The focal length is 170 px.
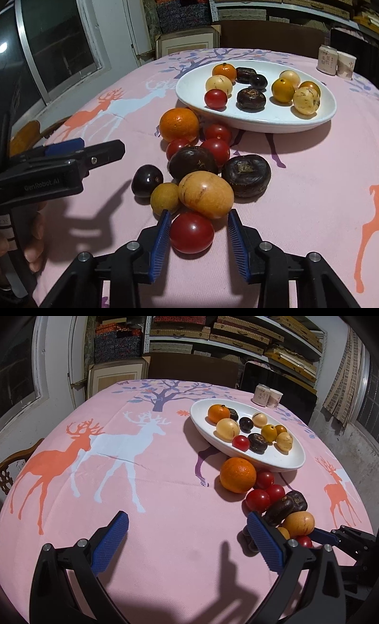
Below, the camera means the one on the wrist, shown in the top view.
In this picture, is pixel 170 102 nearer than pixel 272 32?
Yes

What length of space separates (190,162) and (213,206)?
42mm

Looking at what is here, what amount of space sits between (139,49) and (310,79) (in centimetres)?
159.5

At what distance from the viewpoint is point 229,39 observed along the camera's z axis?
3.727ft

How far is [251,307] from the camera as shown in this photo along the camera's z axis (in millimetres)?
73

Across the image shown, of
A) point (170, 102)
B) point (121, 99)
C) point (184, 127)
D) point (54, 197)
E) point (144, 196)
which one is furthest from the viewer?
point (121, 99)

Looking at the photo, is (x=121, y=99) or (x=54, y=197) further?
(x=121, y=99)

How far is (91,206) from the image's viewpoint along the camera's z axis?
0.162m

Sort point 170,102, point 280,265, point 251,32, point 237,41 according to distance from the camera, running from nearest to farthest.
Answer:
point 280,265 → point 170,102 → point 251,32 → point 237,41

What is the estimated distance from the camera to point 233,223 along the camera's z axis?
96 millimetres

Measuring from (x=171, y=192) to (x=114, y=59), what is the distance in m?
1.540

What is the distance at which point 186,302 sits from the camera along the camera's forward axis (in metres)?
0.085

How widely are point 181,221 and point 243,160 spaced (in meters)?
0.074

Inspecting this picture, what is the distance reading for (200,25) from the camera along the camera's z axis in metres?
1.238

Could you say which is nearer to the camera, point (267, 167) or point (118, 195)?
point (267, 167)

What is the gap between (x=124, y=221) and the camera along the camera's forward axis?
14.2 cm

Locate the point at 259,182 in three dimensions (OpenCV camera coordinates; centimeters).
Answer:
(5.5, 2.2, 12.5)

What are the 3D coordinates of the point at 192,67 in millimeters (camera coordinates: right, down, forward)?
(6, -242, 437)

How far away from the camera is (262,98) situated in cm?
20.9

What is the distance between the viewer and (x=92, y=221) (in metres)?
0.148

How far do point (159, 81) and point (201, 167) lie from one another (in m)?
0.338

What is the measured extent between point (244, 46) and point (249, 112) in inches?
49.53

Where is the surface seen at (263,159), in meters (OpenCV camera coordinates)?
(0.064, 0.004, 0.138)
